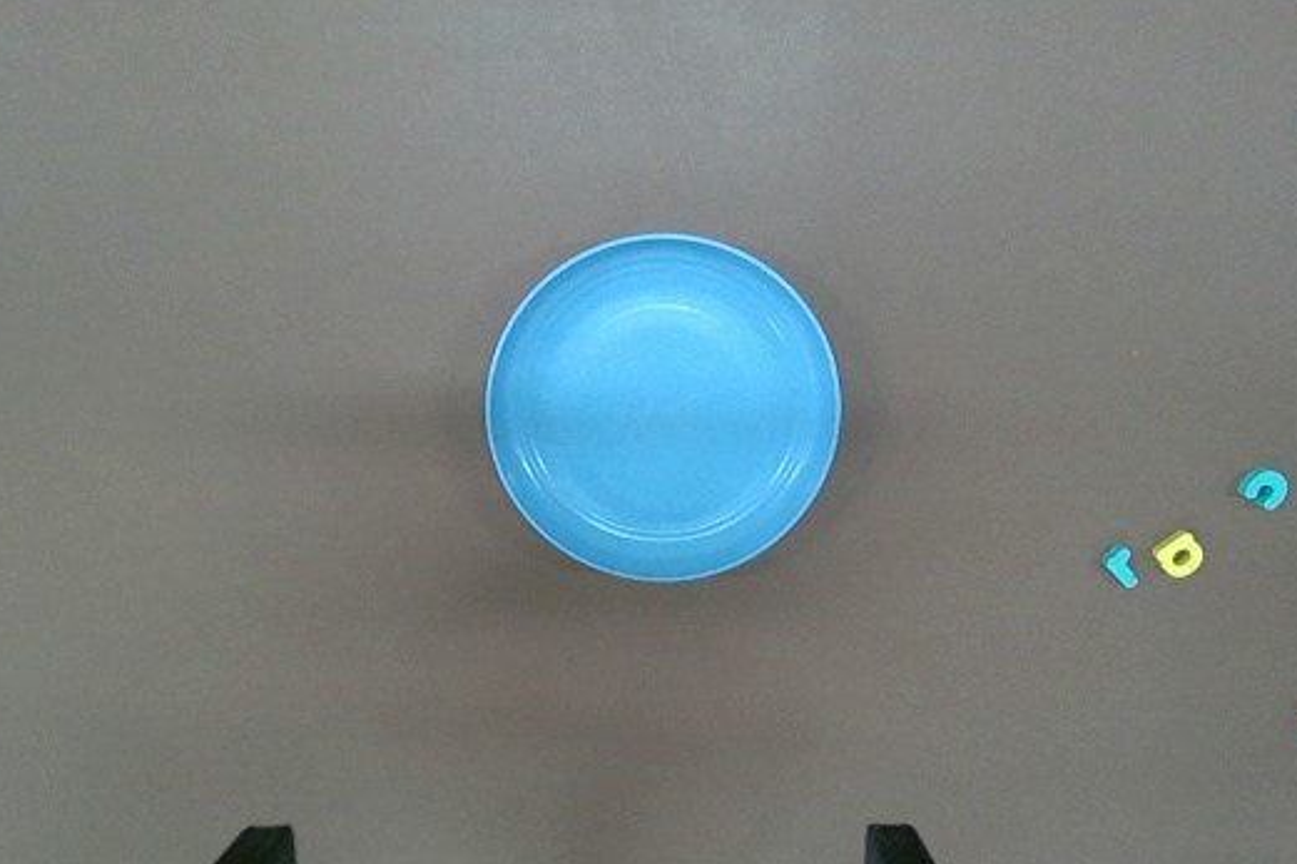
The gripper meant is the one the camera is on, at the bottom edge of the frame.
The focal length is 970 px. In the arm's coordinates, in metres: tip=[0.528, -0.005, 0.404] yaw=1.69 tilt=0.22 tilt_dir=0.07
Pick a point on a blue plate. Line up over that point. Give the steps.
Blue plate: pixel (663, 382)
Where the gripper would land: (633, 373)
Offset right in the image ≈ 0.016 m
Offset up in the image ≈ -0.006 m
Image right, in the arm's axes = (cos(yaw), sin(yaw)) = (cos(1.69), sin(1.69)) = (-0.119, 0.993)
Image up, in the arm's axes = (-sin(yaw), cos(yaw)) = (-0.993, -0.119)
Move = offset right × image right + offset up × image up = 0.016 × (-0.119, 0.993) + (-0.006) × (-0.993, -0.119) = (0.004, 0.017) m
New position = tip + move = (0.528, -0.005) + (0.004, 0.017) = (0.532, 0.012) m
Distance to move = √(0.004² + 0.017²) = 0.017 m
Lined up already (within 0.02 m)? 0.017 < 0.02, so yes
